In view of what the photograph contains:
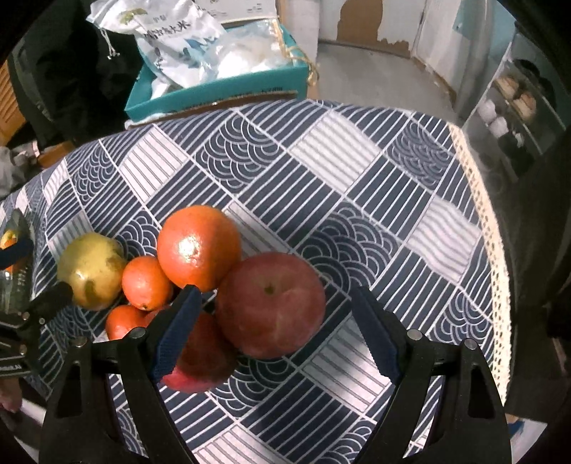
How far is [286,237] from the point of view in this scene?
195 mm

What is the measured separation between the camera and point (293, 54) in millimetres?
281

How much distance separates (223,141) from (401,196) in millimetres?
194

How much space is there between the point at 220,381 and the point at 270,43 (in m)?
0.47

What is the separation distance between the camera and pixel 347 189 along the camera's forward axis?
0.668 ft

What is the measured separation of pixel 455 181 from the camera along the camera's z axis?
18.5 cm

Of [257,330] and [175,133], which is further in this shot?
[175,133]

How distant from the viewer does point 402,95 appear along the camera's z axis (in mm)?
814

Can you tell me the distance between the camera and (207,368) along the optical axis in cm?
11.3

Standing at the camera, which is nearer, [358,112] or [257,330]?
[257,330]

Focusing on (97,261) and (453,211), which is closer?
(97,261)

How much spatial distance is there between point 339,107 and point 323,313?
8.50 inches

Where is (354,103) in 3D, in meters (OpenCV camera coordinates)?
(0.332, -0.538, 0.780)

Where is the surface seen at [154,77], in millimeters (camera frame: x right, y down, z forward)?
(-296, -373, 379)

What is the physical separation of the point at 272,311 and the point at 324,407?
11.0cm

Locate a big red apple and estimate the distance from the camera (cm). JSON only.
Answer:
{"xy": [271, 303], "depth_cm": 11.9}

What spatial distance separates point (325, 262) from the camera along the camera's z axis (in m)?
0.18

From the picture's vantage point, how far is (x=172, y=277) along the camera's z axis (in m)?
0.15
